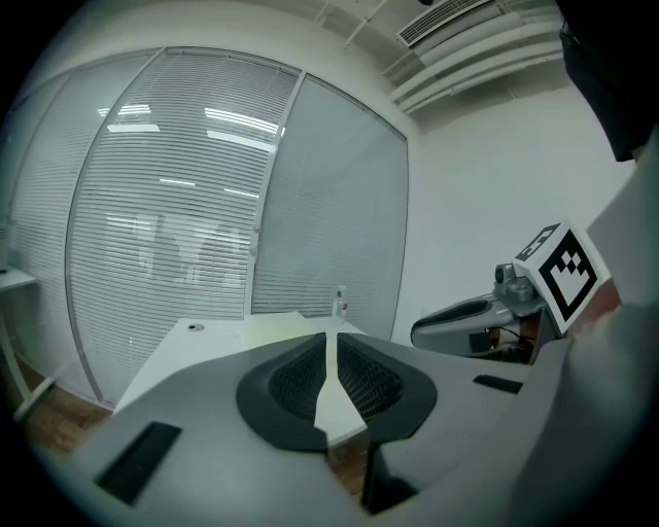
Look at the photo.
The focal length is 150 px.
> Camera distance of the surface at 217,344?
roughly 0.426m
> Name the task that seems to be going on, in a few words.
possibly reaching for a bottle
> Tell me if the surface at 363,134 is farther away than the spot located at 270,326. Return a boolean.
true
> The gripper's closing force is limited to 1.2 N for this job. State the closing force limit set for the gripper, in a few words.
1.2 N
> What's the depth to the surface at 251,166?
roughly 0.660m
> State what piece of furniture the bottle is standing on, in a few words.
a white table
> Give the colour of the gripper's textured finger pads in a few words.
black
